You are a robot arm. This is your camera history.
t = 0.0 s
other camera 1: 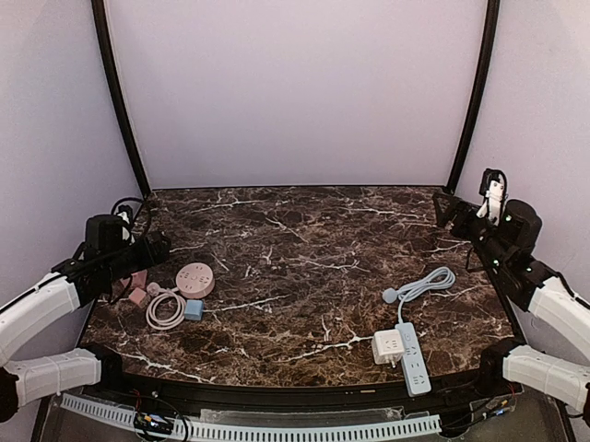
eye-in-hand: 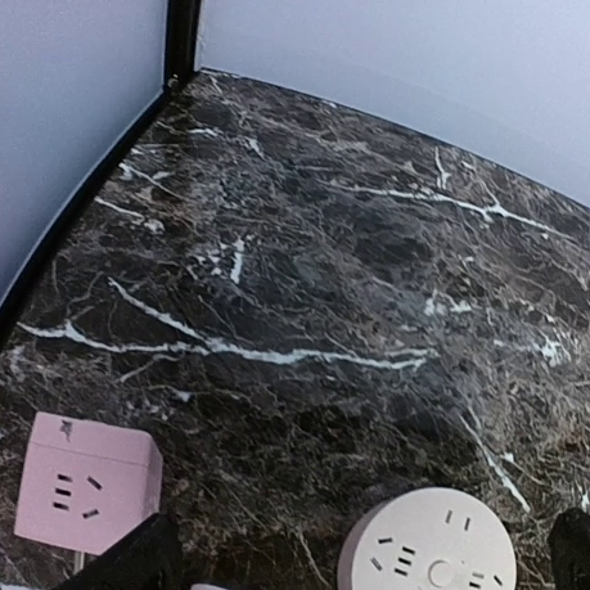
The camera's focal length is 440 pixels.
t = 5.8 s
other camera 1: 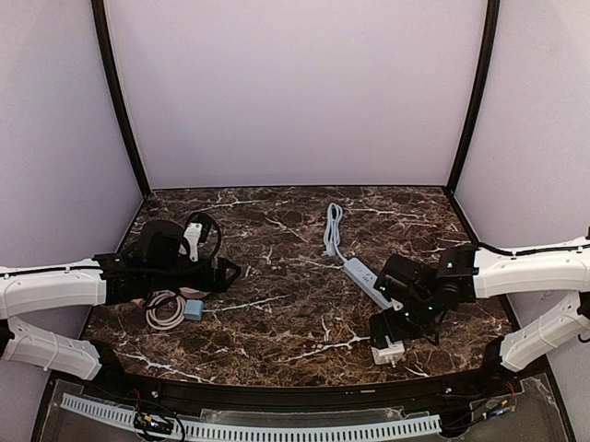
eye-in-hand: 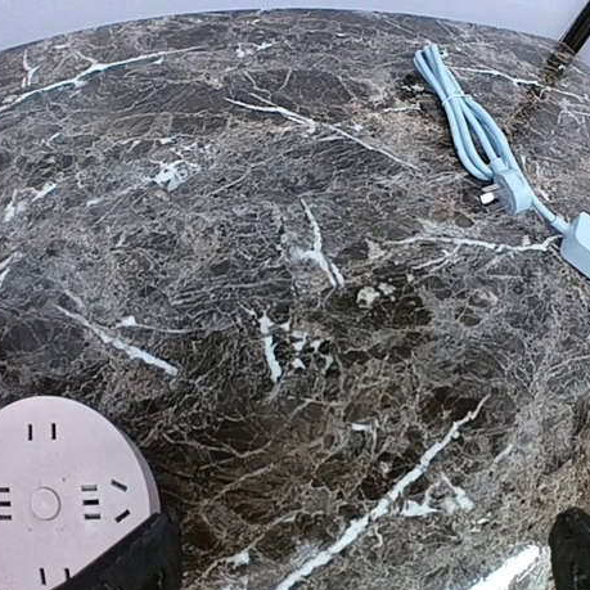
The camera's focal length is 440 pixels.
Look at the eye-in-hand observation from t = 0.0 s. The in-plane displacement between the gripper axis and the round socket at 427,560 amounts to 3.2 centimetres to the right and 12.0 centimetres down.
